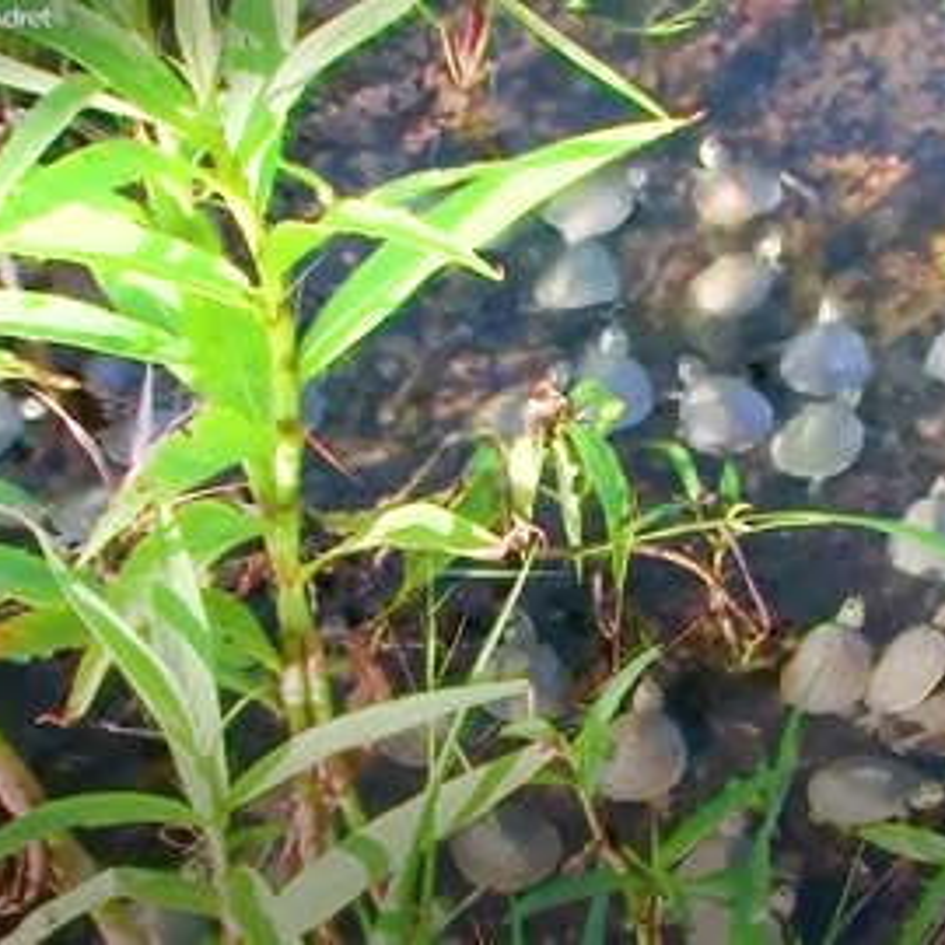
Q1. Length of the baby turtle at (x=869, y=792) (m)?
A1. In the real world, the longest dimension of the baby turtle at (x=869, y=792) is about 0.05 m.

Q2. Do you know how wide the green leaf at (x=463, y=229) is (m)?
A2. The breadth of the green leaf at (x=463, y=229) is about 0.02 m.

Q3. What's the depth to the baby turtle at (x=869, y=792) (m)?
A3. Along the camera's viewing axis, the baby turtle at (x=869, y=792) is 1.36 m out.

Q4. Distance of the green leaf at (x=463, y=229) from the lens (m)?
A4. The green leaf at (x=463, y=229) lies at roughly 1.30 m from the camera.

